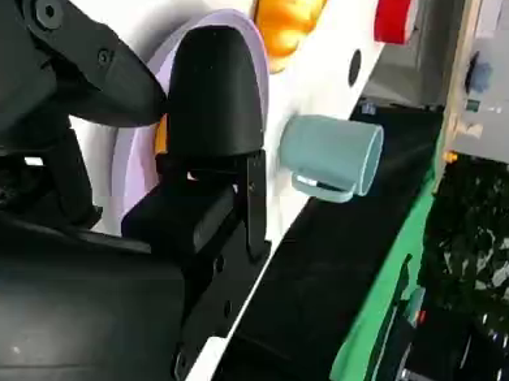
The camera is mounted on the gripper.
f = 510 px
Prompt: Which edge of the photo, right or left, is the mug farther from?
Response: left

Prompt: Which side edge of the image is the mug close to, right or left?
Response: right

